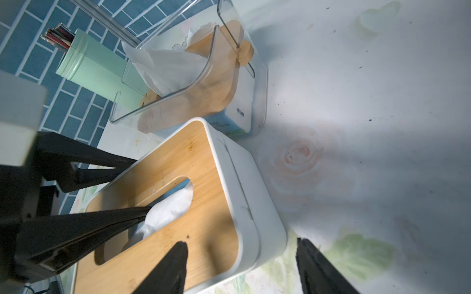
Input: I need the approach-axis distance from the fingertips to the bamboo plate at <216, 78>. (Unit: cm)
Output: 11.0 cm ahead.
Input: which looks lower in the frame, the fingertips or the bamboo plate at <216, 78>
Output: The fingertips are lower in the frame.
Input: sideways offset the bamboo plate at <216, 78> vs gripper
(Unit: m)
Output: My estimate is 0.022 m to the left.
